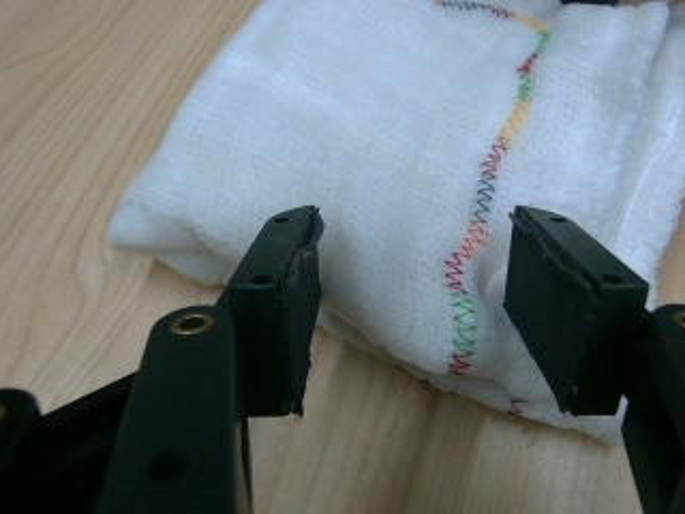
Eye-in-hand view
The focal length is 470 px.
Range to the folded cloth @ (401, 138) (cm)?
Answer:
10.6 cm
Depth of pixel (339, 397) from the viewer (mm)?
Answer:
117 mm
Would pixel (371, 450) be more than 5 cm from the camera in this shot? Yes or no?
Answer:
yes
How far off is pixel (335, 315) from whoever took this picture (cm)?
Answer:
10.8 cm
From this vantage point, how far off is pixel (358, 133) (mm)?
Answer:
106 mm
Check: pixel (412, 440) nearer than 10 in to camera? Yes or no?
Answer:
yes
